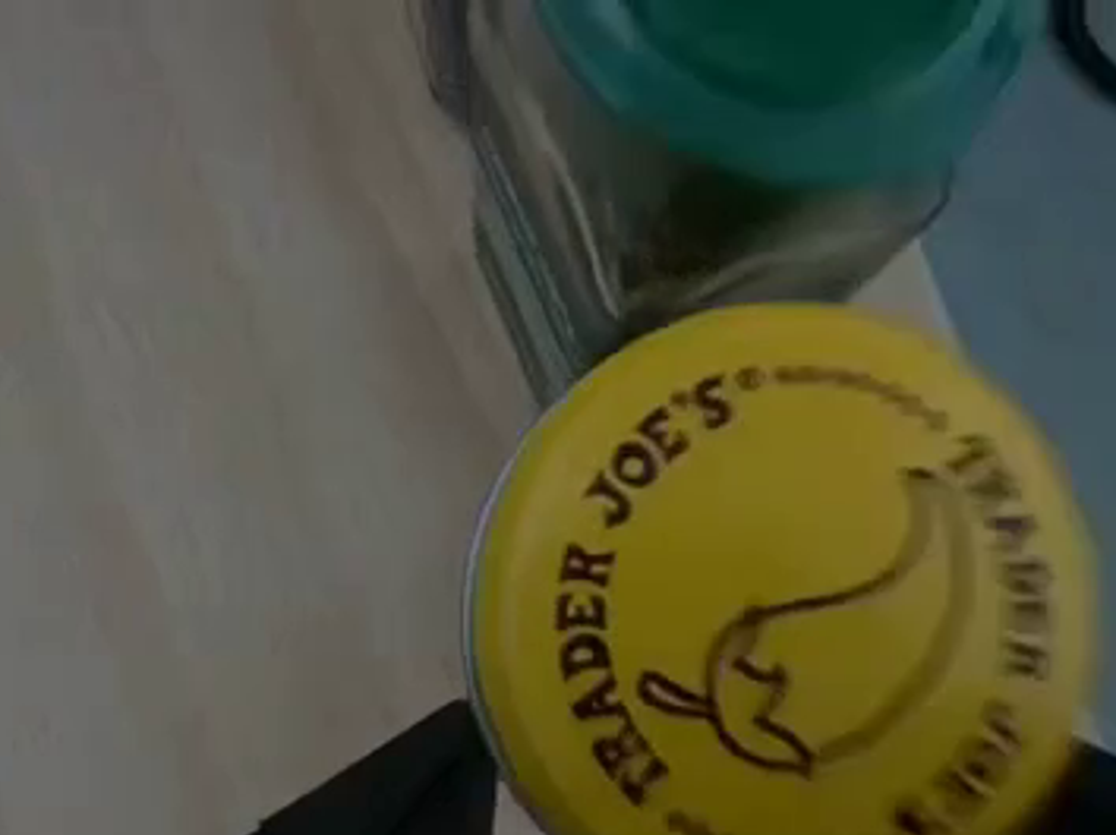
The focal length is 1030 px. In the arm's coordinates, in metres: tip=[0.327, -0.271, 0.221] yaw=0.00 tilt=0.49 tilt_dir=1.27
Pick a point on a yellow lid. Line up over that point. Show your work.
Yellow lid: at (783, 616)
Where the gripper would land: (723, 745)
Offset right in the image: about -0.003 m
Offset up in the image: about 0.011 m
Image right, in the arm's axes = (cos(yaw), sin(yaw)) = (cos(0.00), sin(0.00)) = (1.000, 0.000)
Image up, in the arm's axes = (-sin(yaw), cos(yaw)) = (0.000, 1.000)
Move = offset right * image right + offset up * image up = -0.003 * (1.000, 0.000) + 0.011 * (0.000, 1.000) = (-0.003, 0.011) m
Target = tip + move = (0.327, -0.271) + (-0.003, 0.011) = (0.324, -0.260) m
Distance to move = sqrt((-0.003)^2 + 0.011^2) = 0.011 m
Lined up already (within 0.02 m)? 0.011 < 0.02, so yes
